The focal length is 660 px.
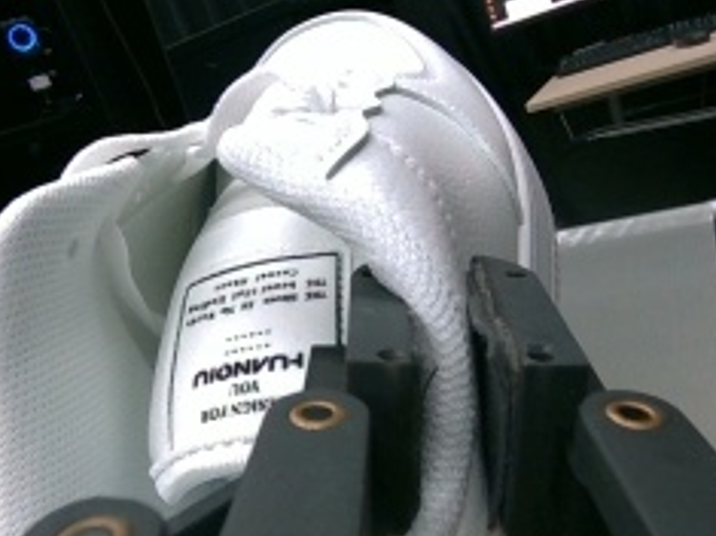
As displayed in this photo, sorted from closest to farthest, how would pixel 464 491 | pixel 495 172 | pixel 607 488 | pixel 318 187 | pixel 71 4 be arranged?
1. pixel 607 488
2. pixel 464 491
3. pixel 318 187
4. pixel 495 172
5. pixel 71 4

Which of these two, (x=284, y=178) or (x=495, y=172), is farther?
(x=495, y=172)

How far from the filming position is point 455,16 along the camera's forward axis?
2.167 meters

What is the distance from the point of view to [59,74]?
61.06 inches

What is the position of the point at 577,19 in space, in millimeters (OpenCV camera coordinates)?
(666, -753, 1975)

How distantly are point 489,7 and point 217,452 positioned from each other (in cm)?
207.5

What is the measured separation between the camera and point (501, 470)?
0.268ft

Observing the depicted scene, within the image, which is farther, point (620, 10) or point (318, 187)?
point (620, 10)

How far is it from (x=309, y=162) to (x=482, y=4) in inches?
85.78

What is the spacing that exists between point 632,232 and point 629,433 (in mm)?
383

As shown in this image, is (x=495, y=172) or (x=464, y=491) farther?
(x=495, y=172)

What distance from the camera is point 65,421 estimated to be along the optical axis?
10.0cm

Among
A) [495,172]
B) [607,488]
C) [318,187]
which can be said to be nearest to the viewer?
[607,488]

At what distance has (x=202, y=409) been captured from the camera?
9.8 cm

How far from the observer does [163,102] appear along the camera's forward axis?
1690 millimetres

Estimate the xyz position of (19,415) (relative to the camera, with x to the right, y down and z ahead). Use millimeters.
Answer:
(-48, 21, 96)

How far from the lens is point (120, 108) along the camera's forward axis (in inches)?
64.12

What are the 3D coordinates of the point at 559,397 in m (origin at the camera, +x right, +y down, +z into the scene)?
(0.023, 0.015, 0.076)

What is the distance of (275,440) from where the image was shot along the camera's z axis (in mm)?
68

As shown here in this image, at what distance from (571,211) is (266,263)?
102.0 cm

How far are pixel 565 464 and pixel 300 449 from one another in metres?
0.033

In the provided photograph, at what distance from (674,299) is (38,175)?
4.908 feet

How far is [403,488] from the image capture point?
0.268 ft
